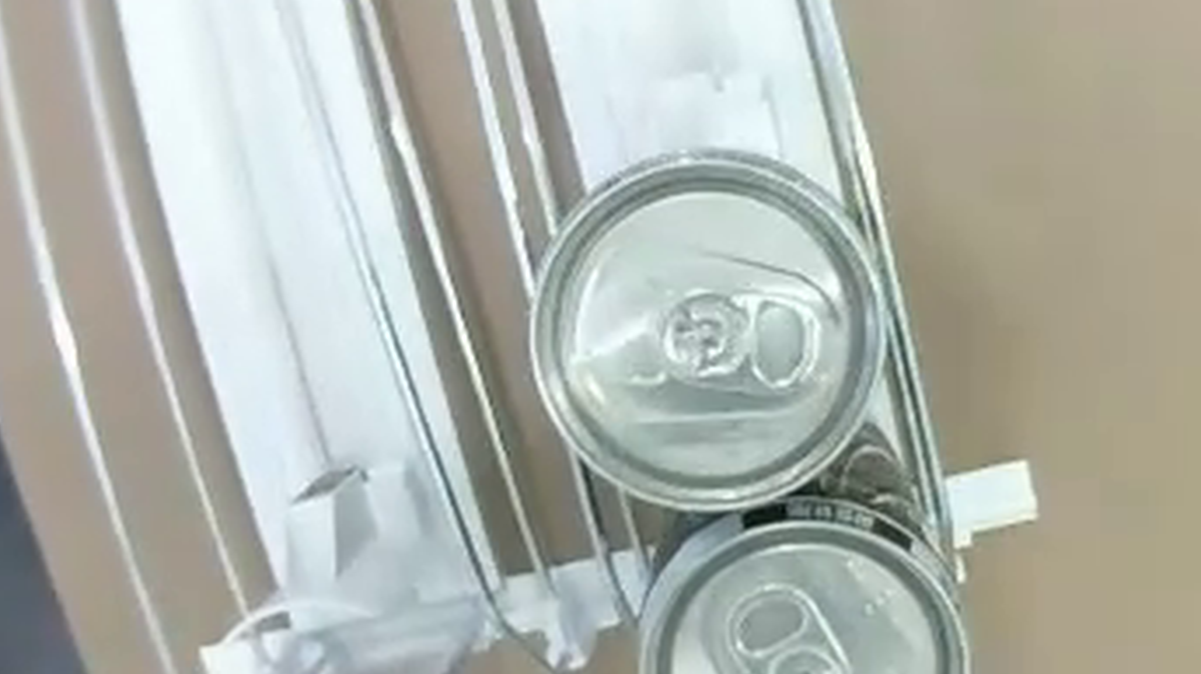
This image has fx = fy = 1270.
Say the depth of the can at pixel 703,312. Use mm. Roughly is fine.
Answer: 190 mm
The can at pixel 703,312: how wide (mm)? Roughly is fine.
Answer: 54 mm
